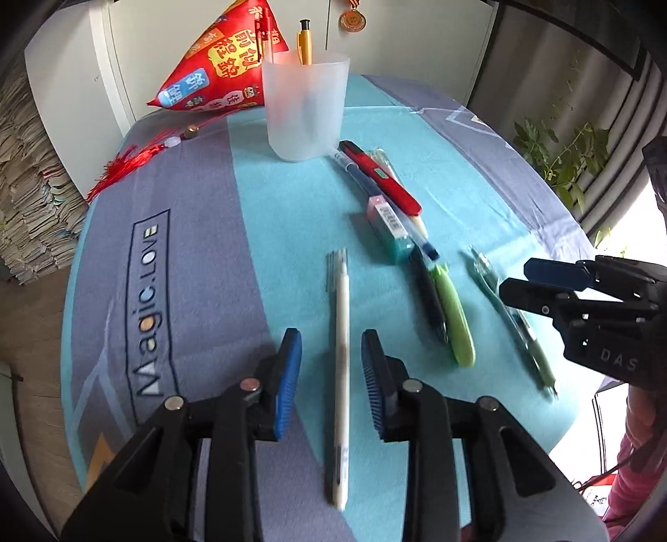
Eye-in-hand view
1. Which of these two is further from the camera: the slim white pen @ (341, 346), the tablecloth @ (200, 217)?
That would be the tablecloth.
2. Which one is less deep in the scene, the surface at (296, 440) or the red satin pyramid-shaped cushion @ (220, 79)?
The surface at (296, 440) is nearer the lens.
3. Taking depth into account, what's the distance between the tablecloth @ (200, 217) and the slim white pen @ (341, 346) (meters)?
Looks like 0.142 meters.
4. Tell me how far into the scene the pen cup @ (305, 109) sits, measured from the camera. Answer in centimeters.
17.3 centimeters or so.
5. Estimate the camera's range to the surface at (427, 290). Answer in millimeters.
Around 153 millimeters.
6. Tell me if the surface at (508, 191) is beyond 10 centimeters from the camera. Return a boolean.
true
